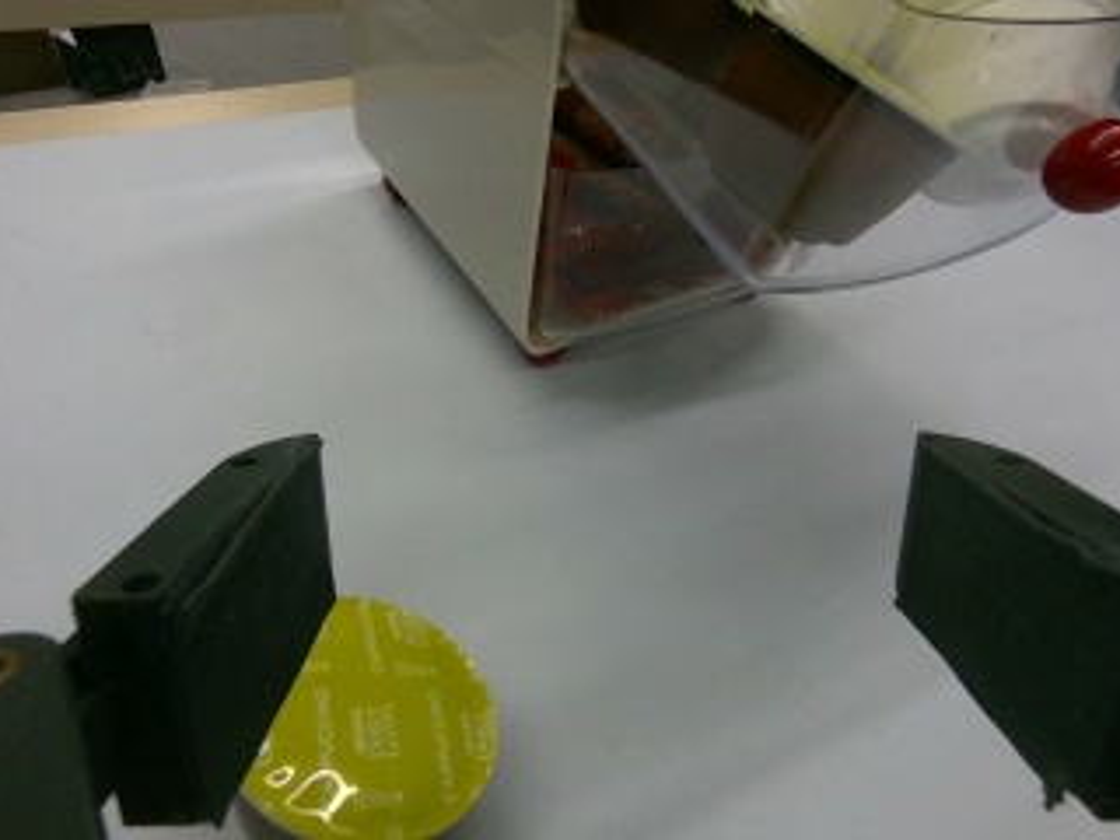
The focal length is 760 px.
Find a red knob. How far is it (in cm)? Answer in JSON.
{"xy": [1100, 162], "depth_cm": 14.1}
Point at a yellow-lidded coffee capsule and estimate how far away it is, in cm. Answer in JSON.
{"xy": [372, 726], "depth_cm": 13.8}
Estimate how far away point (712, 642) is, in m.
0.197
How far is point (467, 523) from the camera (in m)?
0.217
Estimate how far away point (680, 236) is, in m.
0.237
